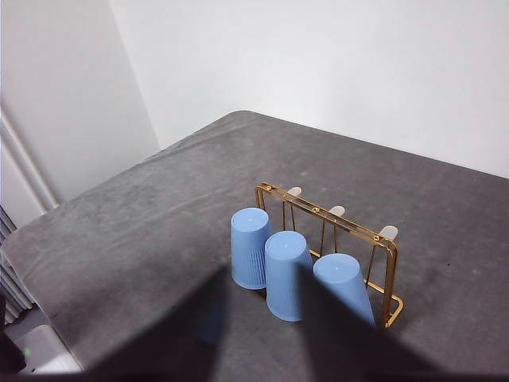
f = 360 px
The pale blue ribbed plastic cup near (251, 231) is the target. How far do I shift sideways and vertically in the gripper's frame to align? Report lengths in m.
It's 0.013 m left and 0.167 m down.
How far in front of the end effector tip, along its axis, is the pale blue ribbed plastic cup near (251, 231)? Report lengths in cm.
Close to 35.0 cm.
